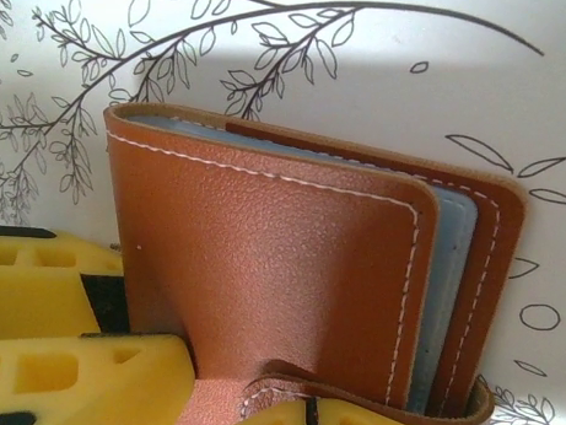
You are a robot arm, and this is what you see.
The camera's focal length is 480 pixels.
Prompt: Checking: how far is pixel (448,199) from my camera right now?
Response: around 7.6 cm

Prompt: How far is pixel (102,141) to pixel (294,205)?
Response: around 6.6 cm

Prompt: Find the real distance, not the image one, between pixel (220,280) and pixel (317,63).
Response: around 4.4 cm

